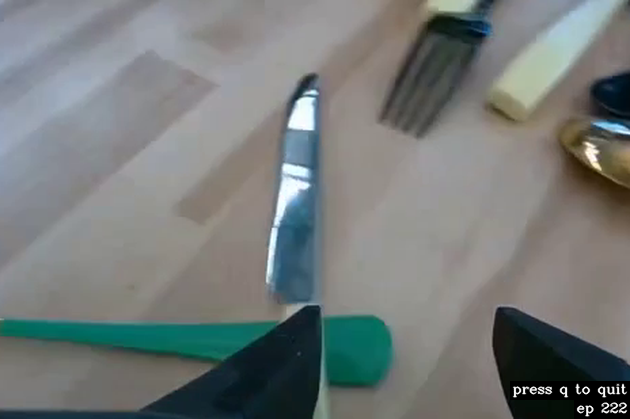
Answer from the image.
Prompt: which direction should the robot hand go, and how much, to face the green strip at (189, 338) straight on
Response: To face the green strip at (189, 338) head-on, the hand should translate 6.4 cm to the left and 2.1 cm down.

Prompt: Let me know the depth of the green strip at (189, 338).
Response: From where the picture was taken, the green strip at (189, 338) is about 14.3 cm away.

